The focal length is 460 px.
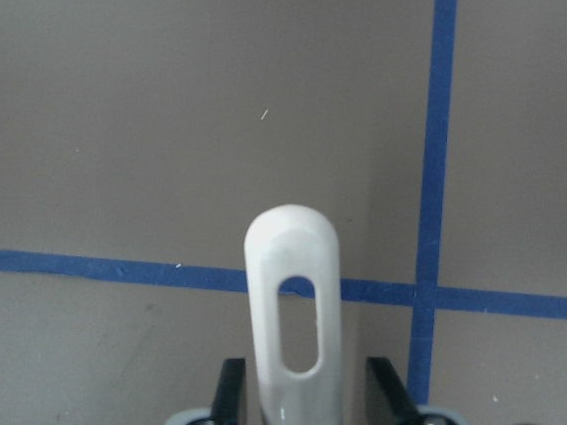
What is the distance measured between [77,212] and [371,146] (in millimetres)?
133

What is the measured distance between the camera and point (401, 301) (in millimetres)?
203

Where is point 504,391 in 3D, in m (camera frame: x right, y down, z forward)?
(0.096, 0.078, 0.203)

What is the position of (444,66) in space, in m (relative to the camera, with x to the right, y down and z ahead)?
(0.071, -0.064, 0.206)

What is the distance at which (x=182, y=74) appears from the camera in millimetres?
205

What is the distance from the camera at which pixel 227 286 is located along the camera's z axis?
0.20 meters

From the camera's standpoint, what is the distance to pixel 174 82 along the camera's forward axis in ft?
0.67

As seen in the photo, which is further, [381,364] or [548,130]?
[548,130]

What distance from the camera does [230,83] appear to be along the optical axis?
0.672 feet

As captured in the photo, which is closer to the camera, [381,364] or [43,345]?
[381,364]

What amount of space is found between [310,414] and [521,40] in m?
0.18

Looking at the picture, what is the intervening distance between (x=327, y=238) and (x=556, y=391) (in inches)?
4.75

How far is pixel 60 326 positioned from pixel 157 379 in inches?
1.92

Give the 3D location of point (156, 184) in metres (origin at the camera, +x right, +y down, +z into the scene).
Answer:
(-0.056, -0.013, 0.203)

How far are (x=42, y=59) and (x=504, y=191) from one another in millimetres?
212

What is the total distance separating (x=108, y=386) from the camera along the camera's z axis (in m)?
0.20

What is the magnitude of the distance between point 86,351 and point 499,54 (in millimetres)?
224

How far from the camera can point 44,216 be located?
0.20 m

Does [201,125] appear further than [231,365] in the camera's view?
Yes

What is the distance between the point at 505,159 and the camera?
20.5cm

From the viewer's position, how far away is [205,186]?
0.20 m
